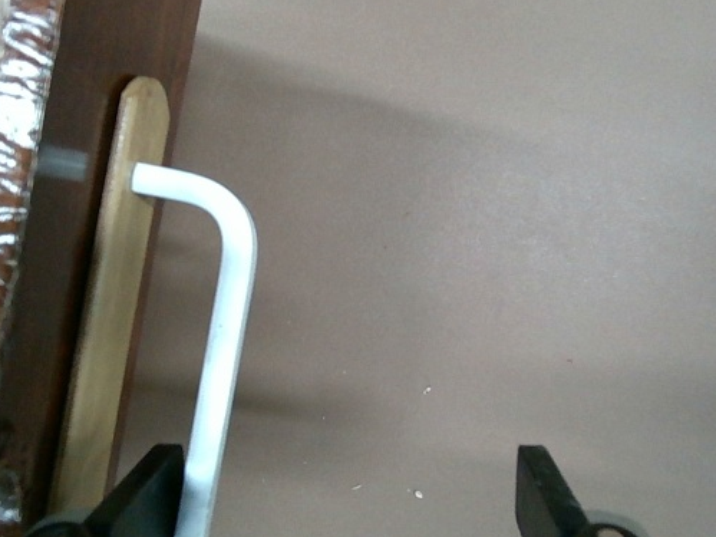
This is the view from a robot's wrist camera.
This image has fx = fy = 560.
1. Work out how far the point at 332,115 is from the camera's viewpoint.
The depth is 28.6 cm.
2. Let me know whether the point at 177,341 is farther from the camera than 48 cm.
No.
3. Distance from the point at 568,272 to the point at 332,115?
About 14.8 cm, straight-line.
